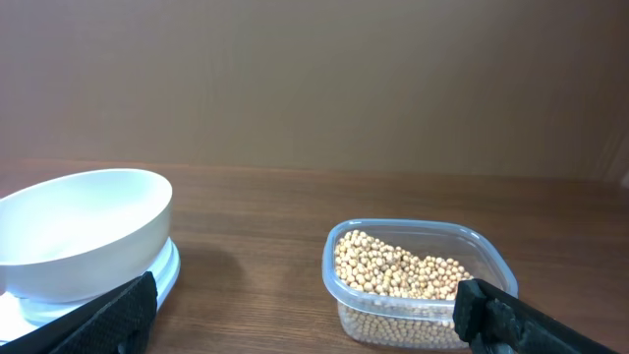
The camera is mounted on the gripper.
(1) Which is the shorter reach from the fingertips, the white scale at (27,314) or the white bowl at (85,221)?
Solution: white scale
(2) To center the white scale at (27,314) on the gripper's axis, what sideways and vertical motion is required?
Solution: left 24.6 cm, then down 15.0 cm
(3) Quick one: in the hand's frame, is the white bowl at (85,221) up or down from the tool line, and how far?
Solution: down 12.6 cm
